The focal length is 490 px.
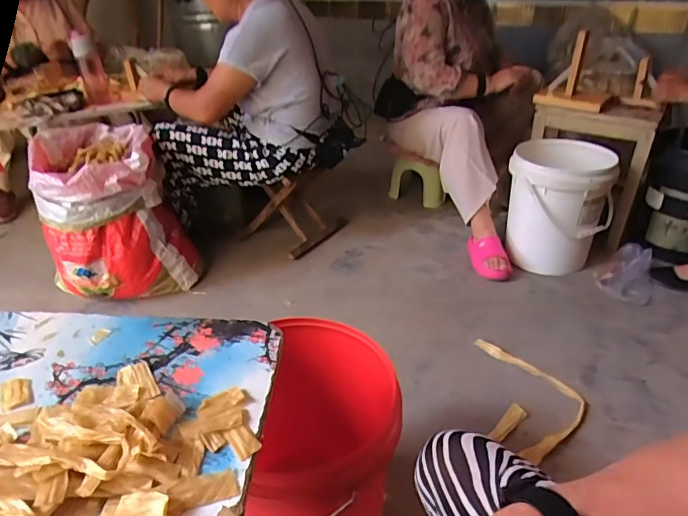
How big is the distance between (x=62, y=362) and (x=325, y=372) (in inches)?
16.17

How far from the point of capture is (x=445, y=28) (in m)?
1.204

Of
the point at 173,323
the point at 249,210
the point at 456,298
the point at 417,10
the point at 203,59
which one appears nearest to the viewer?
the point at 173,323

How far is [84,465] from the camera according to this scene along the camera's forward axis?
387 mm

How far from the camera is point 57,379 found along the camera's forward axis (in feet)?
1.659

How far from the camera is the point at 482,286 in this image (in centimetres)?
140.1

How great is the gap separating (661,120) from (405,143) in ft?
2.359

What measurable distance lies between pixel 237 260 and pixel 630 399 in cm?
107.9

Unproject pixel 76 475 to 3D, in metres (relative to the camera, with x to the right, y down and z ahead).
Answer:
(-0.213, 0.173, 0.387)

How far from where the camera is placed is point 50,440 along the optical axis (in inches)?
16.53

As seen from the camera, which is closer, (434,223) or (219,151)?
(219,151)

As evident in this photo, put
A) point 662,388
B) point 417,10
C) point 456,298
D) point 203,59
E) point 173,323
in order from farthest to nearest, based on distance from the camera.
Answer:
point 203,59
point 456,298
point 417,10
point 662,388
point 173,323

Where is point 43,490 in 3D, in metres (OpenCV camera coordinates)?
(-0.228, 0.176, 0.369)

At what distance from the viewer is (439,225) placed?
1.699 metres

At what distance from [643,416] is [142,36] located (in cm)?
237.2

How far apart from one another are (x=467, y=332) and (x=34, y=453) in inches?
40.58

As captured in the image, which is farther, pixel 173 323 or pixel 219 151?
pixel 219 151

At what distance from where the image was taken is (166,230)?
4.389 feet

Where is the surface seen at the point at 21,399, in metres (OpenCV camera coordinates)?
(-0.317, 0.139, 0.477)

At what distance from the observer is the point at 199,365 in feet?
1.716

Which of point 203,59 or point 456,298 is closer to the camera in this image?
point 456,298

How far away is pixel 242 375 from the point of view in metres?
0.510

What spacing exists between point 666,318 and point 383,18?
4.865 feet
